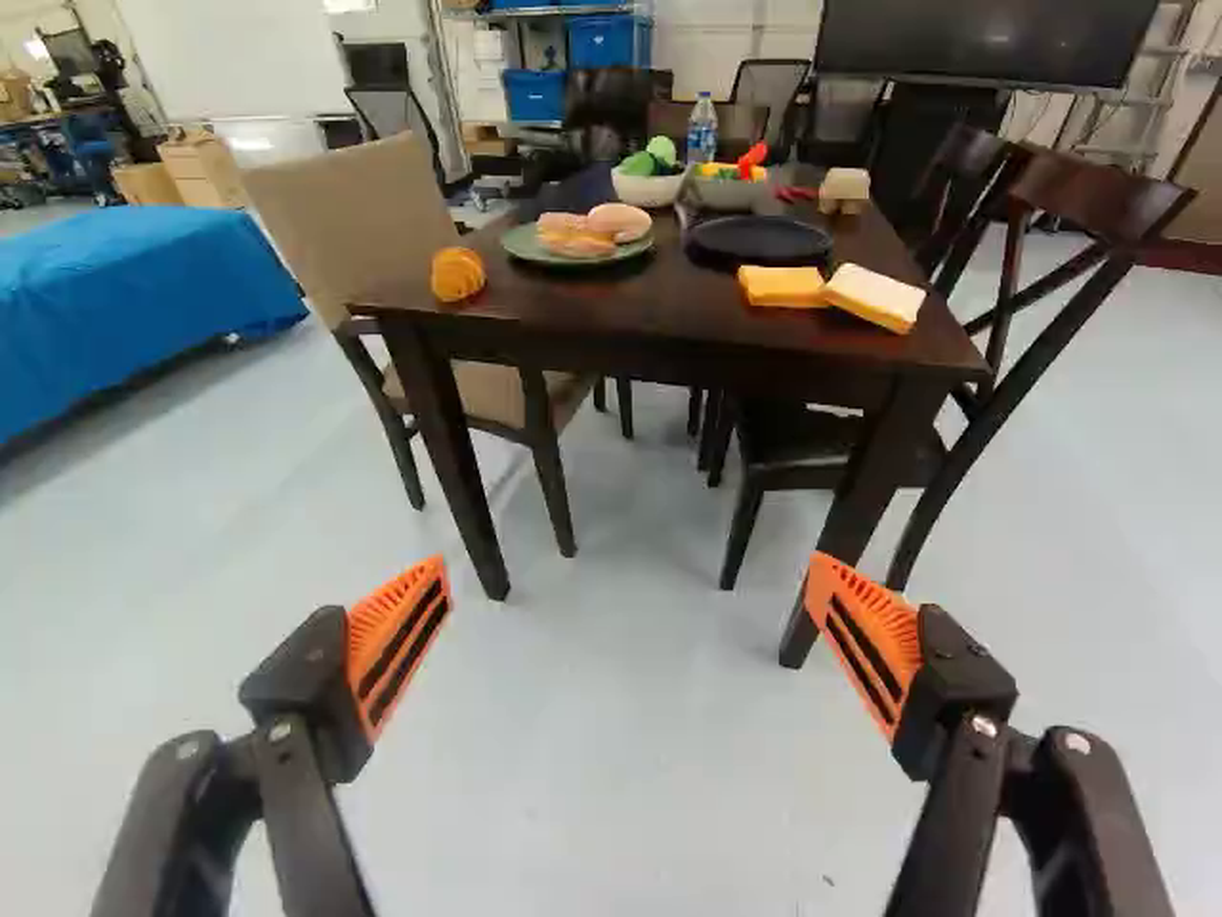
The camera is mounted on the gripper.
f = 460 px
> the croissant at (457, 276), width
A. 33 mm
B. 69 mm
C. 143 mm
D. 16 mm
B.
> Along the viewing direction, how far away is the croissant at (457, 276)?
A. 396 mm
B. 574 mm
B.
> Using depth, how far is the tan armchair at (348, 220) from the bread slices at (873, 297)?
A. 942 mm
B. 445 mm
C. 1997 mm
A.
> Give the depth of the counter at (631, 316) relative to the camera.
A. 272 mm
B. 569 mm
B.
